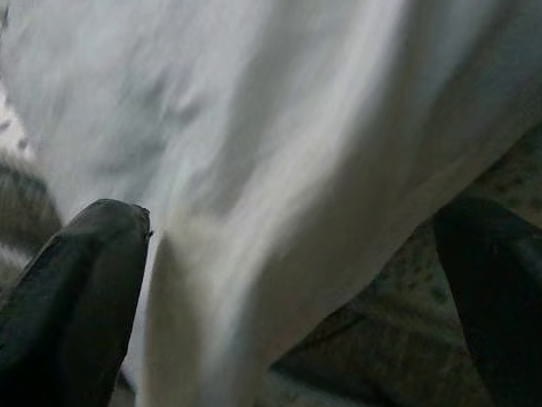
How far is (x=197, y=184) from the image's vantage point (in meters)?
0.103

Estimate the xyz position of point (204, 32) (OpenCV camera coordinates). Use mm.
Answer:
(-16, -41, 111)

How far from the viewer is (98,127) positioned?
13.1 centimetres

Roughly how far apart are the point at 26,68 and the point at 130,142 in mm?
72

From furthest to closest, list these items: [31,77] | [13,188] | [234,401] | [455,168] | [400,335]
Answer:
[13,188]
[400,335]
[31,77]
[455,168]
[234,401]

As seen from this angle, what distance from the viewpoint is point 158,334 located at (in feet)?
0.317

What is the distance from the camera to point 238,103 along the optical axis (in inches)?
4.00

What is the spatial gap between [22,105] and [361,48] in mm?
129

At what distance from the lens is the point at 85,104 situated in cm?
13.6

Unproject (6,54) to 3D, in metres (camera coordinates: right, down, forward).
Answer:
(-0.102, -0.058, 0.176)

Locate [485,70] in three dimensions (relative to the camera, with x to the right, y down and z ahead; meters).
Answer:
(0.048, -0.030, 0.103)

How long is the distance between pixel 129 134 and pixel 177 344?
58 mm

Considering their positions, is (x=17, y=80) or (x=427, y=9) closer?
(x=427, y=9)

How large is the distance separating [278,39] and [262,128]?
0.068 ft

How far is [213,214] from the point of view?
0.099 m

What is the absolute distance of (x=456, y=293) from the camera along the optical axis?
0.313 feet

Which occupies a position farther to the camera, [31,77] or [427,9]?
[31,77]

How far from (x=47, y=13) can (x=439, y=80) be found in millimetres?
132

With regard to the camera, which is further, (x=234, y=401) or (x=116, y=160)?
(x=116, y=160)

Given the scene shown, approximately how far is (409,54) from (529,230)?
4.0 cm

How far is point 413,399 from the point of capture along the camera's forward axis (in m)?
0.236

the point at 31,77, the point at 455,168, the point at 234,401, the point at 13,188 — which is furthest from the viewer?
the point at 13,188

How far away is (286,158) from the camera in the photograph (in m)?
0.094
